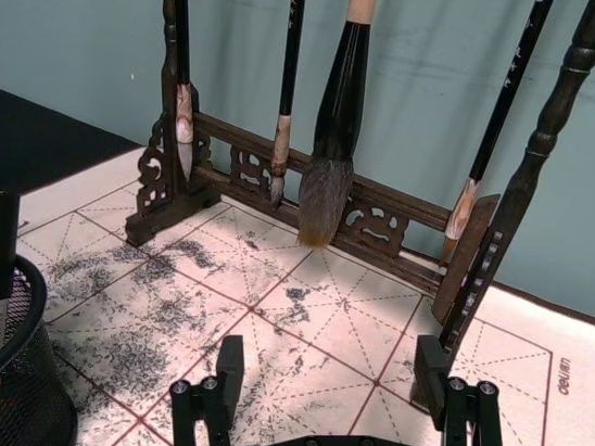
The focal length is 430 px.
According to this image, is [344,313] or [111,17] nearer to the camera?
[344,313]

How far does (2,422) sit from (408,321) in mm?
246

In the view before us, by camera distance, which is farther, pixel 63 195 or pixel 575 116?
pixel 63 195

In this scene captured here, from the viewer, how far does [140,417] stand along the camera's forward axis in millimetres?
237

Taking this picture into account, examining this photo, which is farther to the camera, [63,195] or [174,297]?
[63,195]

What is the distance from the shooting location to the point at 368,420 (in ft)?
0.82

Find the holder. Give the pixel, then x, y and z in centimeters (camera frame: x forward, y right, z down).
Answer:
(9,410), at (17.0, -11.2, 7.3)

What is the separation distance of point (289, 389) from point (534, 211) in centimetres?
23.2

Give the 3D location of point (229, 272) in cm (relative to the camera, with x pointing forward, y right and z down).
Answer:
(33.9, -5.3, 3.9)

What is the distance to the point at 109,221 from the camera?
37.5 centimetres

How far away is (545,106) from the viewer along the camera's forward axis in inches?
7.65

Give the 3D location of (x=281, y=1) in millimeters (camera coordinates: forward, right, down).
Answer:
(356, -13, -187)

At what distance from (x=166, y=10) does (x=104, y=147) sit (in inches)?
9.88

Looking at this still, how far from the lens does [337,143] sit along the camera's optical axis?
23.9cm

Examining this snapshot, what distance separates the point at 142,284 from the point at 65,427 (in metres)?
0.12

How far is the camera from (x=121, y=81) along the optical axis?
18.94 inches

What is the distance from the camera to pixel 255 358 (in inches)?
10.86

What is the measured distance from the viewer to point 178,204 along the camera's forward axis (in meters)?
0.37
